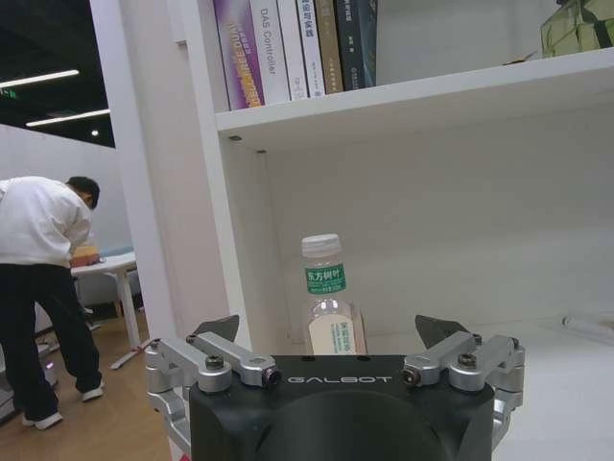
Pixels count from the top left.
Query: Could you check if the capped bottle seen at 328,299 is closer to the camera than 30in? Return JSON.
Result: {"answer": true}
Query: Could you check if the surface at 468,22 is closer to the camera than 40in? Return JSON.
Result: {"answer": true}
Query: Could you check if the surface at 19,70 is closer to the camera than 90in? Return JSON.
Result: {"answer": false}
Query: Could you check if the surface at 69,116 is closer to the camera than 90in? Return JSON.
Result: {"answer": false}
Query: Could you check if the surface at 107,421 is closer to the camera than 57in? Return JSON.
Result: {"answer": false}
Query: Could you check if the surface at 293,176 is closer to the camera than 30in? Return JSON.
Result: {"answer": true}
